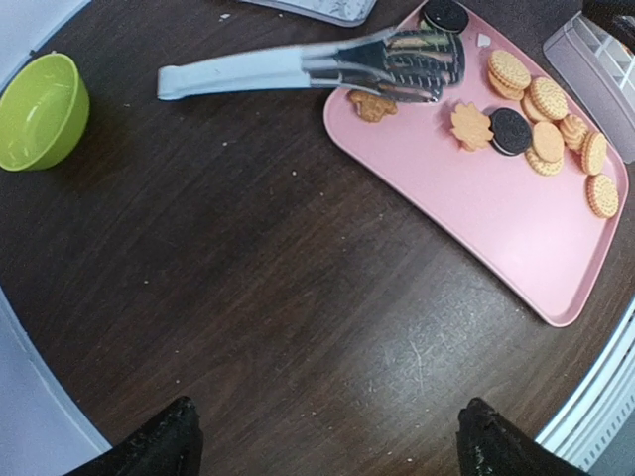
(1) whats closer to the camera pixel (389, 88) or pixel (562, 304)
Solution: Pixel (389, 88)
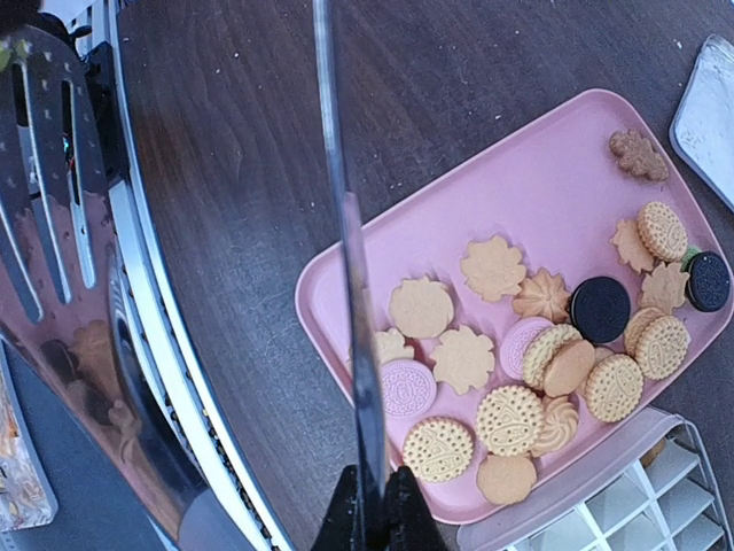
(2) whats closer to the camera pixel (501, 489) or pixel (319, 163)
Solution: Pixel (501, 489)
